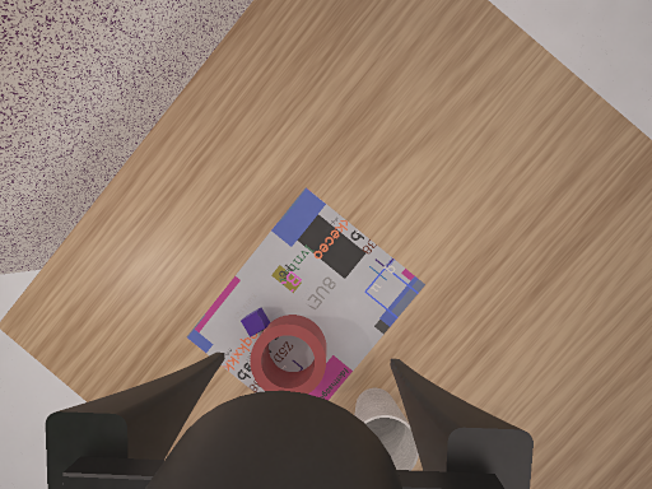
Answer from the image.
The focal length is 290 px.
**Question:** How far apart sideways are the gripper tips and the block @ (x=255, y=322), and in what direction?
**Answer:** 9.9 cm to the left

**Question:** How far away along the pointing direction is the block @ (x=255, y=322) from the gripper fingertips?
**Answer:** 27.0 cm

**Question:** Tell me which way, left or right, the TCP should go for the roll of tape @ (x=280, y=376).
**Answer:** left

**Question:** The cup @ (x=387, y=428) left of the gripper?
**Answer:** no

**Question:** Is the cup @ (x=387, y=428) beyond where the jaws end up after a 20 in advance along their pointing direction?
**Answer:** no

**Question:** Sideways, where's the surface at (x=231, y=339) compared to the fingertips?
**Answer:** 14.5 cm to the left

